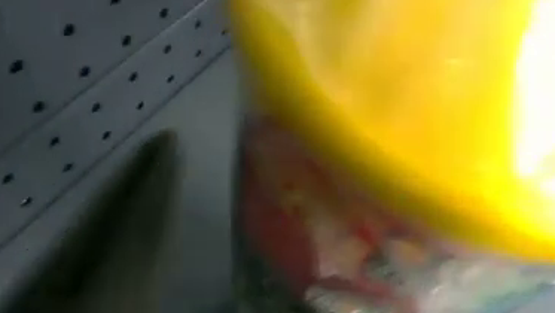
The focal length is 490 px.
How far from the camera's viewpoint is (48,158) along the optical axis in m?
0.24

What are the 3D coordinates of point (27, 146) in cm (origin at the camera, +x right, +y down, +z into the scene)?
(-10.9, -0.4, 22.4)

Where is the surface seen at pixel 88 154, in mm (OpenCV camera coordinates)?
(-96, -1, 259)

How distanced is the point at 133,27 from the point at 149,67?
0.03 m

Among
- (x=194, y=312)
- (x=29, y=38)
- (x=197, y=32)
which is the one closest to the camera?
(x=29, y=38)

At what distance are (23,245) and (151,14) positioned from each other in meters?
0.13

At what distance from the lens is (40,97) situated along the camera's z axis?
215mm

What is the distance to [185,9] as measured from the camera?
10.45 inches

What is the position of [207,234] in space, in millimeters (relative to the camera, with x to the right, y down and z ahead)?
(-36, 41, 256)

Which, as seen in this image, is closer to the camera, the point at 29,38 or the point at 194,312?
the point at 29,38

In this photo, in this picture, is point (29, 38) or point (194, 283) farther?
point (194, 283)

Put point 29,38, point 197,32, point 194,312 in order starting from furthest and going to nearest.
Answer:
1. point 197,32
2. point 194,312
3. point 29,38

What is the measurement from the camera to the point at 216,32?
0.999ft

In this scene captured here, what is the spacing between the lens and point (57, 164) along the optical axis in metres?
0.24

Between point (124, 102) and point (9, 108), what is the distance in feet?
0.21

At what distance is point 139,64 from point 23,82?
0.07 meters

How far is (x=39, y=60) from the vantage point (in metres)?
0.20

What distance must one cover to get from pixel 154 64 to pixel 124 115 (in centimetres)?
3.1

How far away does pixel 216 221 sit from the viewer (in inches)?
10.26

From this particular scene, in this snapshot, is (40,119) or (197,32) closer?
(40,119)

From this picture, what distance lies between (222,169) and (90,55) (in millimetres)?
91

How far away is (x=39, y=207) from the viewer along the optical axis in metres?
0.25

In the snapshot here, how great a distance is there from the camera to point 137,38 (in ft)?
0.81
